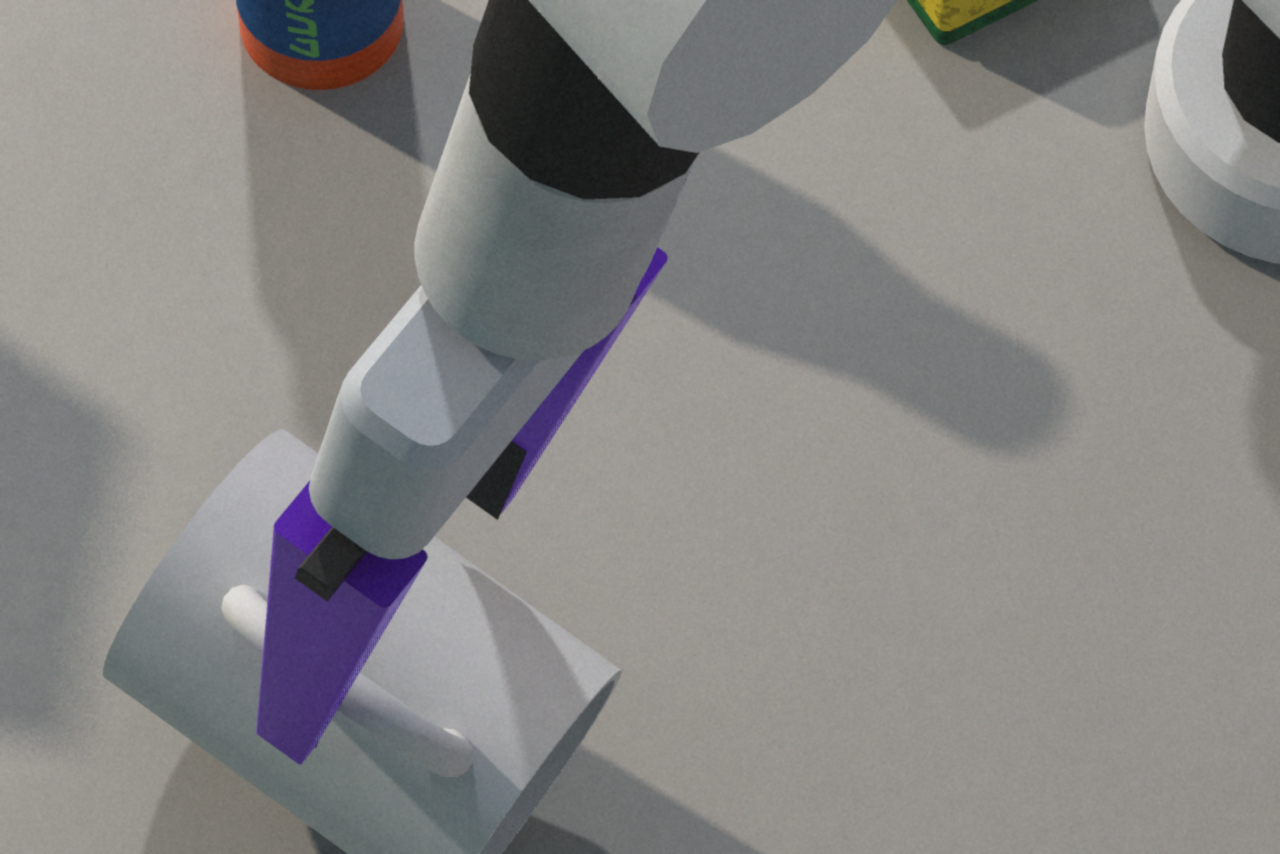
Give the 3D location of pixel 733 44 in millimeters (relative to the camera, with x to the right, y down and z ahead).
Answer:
(16, -66, 829)

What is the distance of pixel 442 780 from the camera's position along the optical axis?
3.678ft

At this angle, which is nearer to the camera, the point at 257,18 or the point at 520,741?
the point at 520,741

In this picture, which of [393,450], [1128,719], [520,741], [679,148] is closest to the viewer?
[679,148]

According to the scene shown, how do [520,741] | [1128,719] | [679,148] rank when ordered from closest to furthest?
[679,148] < [520,741] < [1128,719]

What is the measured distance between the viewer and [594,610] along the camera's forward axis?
4.019 feet

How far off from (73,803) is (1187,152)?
33.2 cm

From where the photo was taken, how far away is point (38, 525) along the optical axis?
1.235 m

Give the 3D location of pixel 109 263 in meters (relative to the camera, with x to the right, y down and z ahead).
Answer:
(-0.140, -0.043, 1.271)

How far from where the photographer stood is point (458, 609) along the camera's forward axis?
3.723 feet

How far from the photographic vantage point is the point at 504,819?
1.188 m

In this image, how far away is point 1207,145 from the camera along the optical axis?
1.249 m

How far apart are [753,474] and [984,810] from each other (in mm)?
109

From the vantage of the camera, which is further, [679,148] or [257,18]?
[257,18]

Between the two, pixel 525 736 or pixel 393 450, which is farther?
pixel 525 736

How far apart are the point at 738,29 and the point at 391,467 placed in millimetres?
166

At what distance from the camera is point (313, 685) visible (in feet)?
3.473

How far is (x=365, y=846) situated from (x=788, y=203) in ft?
0.778

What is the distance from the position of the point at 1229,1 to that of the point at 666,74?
1.564 feet

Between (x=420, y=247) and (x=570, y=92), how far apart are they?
9.9cm

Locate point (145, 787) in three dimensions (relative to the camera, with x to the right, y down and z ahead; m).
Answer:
(-0.123, 0.090, 1.202)

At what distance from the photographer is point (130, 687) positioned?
1.150 m

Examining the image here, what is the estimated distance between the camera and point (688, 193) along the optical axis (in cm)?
128.2
